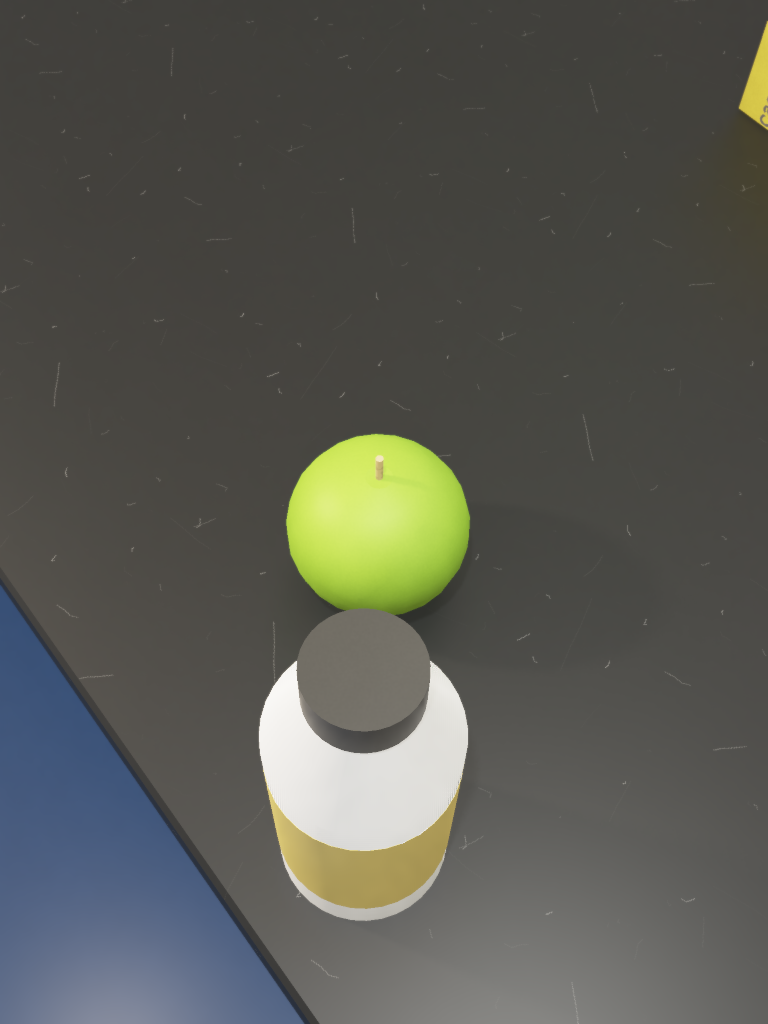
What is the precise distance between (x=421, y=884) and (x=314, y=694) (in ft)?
0.357

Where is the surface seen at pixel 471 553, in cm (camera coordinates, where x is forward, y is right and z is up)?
(40.6, 3.2, -1.5)

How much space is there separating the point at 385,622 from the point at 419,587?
10.6 cm

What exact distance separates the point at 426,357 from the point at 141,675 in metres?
0.175

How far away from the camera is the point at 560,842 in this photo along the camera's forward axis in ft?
1.142

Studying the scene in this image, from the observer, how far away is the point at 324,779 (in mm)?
258

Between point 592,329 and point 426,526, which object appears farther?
point 592,329

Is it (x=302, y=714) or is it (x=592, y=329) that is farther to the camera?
(x=592, y=329)

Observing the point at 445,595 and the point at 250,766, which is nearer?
the point at 250,766

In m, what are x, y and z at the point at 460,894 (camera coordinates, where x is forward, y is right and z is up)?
(0.339, 0.023, -0.117)

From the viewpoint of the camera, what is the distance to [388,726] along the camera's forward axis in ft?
0.785

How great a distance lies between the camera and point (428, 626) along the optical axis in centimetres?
38.9

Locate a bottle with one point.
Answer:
[363,765]

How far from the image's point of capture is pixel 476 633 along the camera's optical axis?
0.388 metres

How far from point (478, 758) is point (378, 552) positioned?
7.7cm

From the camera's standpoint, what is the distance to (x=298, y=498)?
1.195ft

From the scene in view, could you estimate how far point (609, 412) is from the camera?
0.443 metres

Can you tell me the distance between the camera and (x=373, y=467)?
356mm
